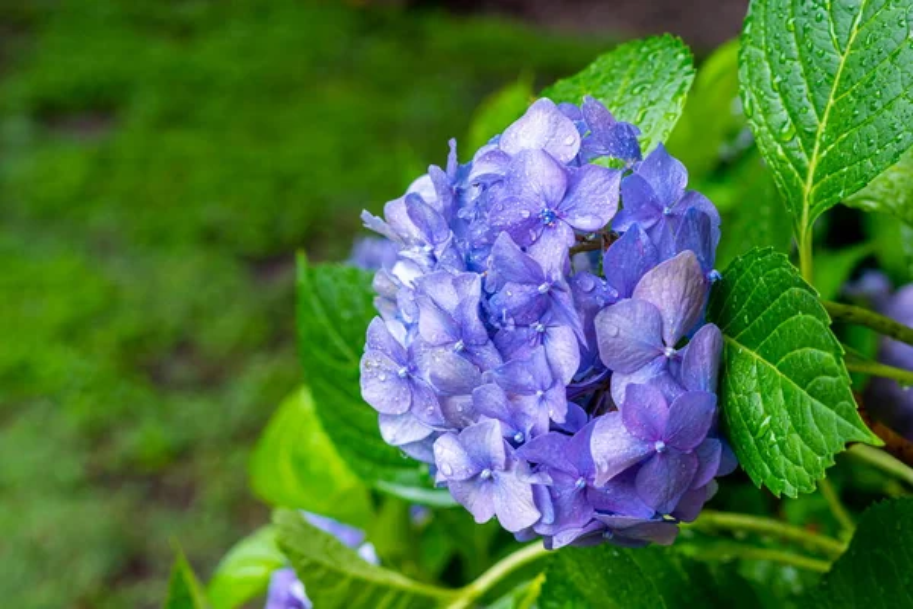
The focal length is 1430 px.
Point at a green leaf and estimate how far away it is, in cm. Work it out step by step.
Position in the image: (781, 375)
Opposite edges: (753, 250), (808, 491)
Size in pixels = √((808 − 753)² + (491 − 250)²) = 247 px
True size ≈ 6.4 cm
Depth = focal length × true size / size in pixels = 1430 × 6.4 / 247 = 37.1 cm
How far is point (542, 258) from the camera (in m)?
0.39
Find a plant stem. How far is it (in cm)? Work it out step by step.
Position in the image: (769, 529)
Opposite edges: (685, 526), (845, 547)
Size in pixels = √((845 − 685)² + (547 − 526)²) = 161 px
True size ≈ 5.7 cm
Depth = focal length × true size / size in pixels = 1430 × 5.7 / 161 = 50.6 cm
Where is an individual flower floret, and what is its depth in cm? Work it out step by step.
Position in the image: (652, 323)
Opposite edges: (612, 396), (696, 258)
Size in pixels = √((696 − 612)² + (396 − 258)²) = 162 px
True size ≈ 4.3 cm
Depth = focal length × true size / size in pixels = 1430 × 4.3 / 162 = 38.0 cm
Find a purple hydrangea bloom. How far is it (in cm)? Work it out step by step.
Position in the image: (553, 332)
Opposite edges: (519, 119), (589, 542)
Size in pixels = √((589 − 519)² + (542 − 119)²) = 429 px
True size ≈ 11.7 cm
Depth = focal length × true size / size in pixels = 1430 × 11.7 / 429 = 39.0 cm
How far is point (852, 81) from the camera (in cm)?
41.3
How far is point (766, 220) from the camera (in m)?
0.55
